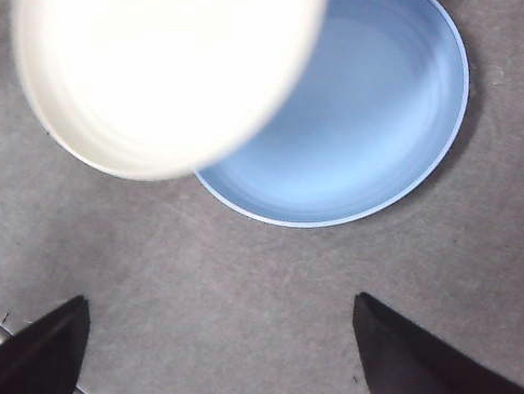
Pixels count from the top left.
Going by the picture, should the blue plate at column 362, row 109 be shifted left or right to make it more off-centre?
Right.

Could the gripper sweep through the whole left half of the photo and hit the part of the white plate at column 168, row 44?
Yes.

